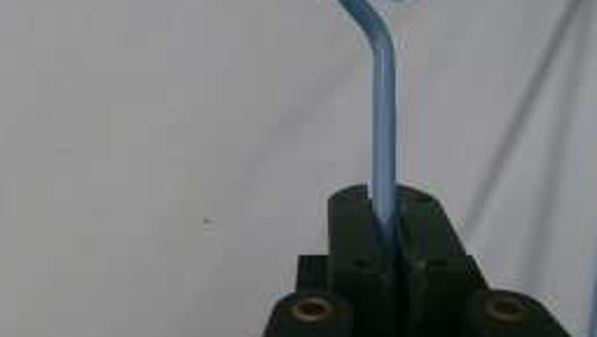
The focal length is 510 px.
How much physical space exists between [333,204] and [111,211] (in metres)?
0.150

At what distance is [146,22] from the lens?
26.9 cm

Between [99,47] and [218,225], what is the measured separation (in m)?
0.126

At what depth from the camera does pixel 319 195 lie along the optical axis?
20.3 centimetres

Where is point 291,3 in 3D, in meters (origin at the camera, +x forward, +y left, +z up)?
(0.249, 0.003, 0.079)

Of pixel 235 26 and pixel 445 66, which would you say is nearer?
pixel 445 66

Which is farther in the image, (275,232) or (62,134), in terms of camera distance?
(62,134)

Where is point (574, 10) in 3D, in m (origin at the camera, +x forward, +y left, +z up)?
(0.208, -0.115, 0.065)

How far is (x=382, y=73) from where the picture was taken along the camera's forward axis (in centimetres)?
9.9

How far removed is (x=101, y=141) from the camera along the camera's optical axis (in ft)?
0.798

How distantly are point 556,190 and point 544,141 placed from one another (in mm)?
20

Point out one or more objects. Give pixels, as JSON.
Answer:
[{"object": "wire", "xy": [382, 94]}]

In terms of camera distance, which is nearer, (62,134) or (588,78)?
(588,78)

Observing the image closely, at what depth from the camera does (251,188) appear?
8.36 inches

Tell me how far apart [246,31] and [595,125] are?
15.8 centimetres

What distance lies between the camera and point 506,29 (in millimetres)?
213

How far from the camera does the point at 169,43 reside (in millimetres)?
258

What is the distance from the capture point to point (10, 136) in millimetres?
260
